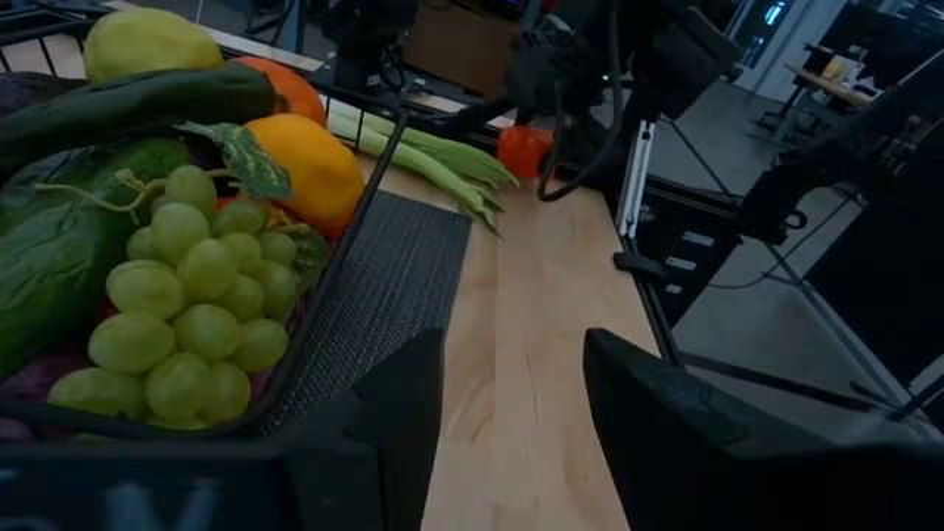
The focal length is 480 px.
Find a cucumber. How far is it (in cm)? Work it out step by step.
Location: (133, 105)
Edge pixels: (125, 76), (138, 135)
Size in the image = √((138 - 125)² + (135 - 76)²) = 60 px
True size ≈ 2.8 cm
Depth = focal length · true size / size in the image = 480 · 2.8 / 60 = 22.4 cm
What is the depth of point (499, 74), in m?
2.346
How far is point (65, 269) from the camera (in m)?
0.156
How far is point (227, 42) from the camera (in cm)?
67.5
